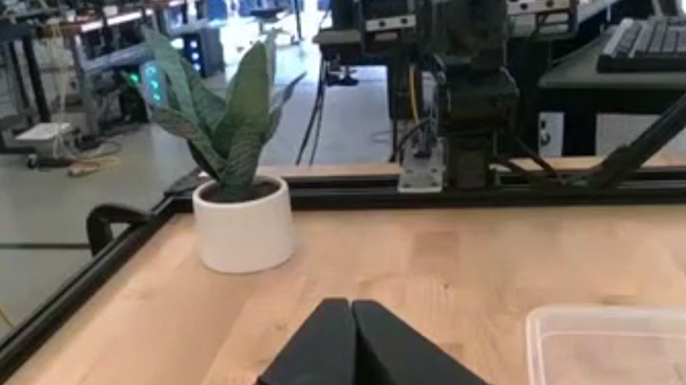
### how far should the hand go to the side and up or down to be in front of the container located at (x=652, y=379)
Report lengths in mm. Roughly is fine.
right 217, then down 186

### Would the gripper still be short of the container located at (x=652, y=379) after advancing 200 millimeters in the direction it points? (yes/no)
yes

